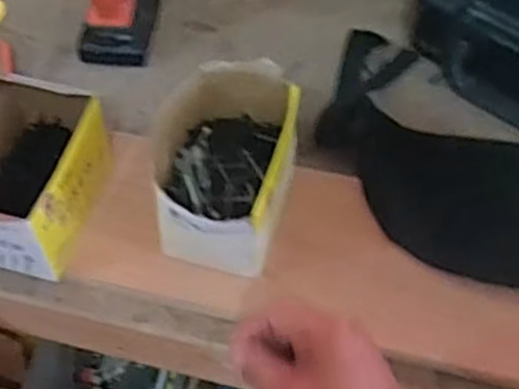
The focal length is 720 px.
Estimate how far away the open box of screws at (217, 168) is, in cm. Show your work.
Edges: (258, 59), (206, 267)
Real size: about 19.2 cm
Apparent size = sqrt((258 - 206)^2 + (267 - 59)^2) = 214 px
Depth = focal length * real size / apparent size = 720 * 19.2 / 214 = 64.6 cm
